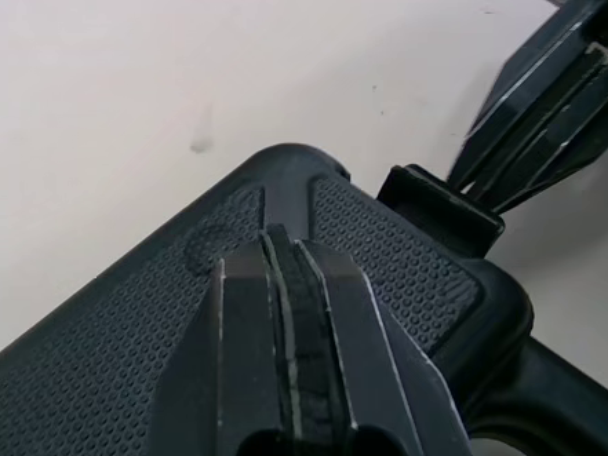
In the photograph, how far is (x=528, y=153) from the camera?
0.145 metres

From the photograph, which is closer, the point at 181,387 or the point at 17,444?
the point at 181,387

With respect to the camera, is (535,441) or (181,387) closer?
(181,387)

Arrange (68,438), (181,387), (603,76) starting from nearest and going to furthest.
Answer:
(181,387) < (68,438) < (603,76)

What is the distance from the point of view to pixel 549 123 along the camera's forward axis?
147mm

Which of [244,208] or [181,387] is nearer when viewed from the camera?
[181,387]

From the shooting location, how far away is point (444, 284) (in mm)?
106

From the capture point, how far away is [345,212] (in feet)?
0.393

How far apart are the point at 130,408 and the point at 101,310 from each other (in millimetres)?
23

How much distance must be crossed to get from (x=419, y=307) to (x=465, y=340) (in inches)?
0.42

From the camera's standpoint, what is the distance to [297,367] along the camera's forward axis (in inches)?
2.42

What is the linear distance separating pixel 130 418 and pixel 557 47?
0.137 m

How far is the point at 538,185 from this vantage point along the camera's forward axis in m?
0.143

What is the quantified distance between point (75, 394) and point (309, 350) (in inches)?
2.29

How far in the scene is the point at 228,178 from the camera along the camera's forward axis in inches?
5.13

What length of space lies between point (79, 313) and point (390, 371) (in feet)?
0.242

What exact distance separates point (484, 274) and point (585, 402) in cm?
3.4

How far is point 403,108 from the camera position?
19.3 centimetres

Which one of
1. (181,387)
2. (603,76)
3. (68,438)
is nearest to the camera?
(181,387)

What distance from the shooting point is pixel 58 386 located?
0.099 metres

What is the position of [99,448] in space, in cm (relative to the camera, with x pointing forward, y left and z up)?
(9.1, 3.6, -3.8)

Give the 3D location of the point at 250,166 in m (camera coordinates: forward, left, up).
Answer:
(0.132, 0.013, 0.015)

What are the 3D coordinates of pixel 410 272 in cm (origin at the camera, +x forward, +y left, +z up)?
(10.8, -2.1, -0.9)
